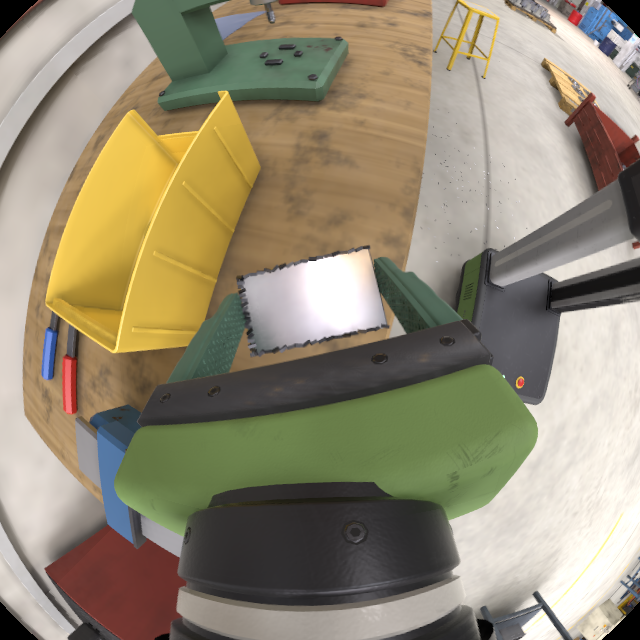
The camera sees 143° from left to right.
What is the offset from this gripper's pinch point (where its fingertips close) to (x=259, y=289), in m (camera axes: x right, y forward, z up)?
(-0.035, 0.000, 0.001)

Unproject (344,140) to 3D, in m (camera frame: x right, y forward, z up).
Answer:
(0.031, 0.267, 0.225)

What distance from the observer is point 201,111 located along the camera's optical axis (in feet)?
0.97

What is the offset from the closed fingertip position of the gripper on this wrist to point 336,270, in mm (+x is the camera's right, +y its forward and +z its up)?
(21, -4, 13)

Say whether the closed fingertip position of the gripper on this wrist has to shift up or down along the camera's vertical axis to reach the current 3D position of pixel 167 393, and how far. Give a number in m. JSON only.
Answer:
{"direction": "down", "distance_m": 0.047}

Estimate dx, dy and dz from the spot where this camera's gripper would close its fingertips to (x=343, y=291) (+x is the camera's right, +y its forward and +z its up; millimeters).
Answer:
(25, -6, -2)

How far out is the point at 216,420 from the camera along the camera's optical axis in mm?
64

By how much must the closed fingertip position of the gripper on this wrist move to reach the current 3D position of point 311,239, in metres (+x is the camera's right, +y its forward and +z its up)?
(0.000, 0.077, 0.063)

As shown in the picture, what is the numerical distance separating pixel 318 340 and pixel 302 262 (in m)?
0.06

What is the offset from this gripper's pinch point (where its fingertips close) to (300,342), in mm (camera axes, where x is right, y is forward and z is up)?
(-5, -5, -38)

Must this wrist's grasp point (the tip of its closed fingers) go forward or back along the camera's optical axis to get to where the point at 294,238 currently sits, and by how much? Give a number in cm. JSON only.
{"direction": "forward", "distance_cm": 7.9}

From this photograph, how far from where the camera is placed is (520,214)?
1079 millimetres

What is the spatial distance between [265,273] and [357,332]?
7.9 centimetres

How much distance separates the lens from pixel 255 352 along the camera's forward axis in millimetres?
180

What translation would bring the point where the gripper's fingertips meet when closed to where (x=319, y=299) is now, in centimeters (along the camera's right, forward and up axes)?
(0.9, -0.4, -0.7)

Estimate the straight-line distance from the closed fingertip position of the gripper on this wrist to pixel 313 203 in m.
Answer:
0.13

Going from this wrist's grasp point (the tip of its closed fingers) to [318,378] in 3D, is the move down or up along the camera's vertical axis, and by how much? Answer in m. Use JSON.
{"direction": "down", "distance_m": 0.038}

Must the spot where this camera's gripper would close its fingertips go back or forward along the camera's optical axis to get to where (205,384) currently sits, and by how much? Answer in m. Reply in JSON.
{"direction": "back", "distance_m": 0.108}

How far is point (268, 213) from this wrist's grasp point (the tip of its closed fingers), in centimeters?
13.8

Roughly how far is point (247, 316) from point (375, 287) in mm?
94
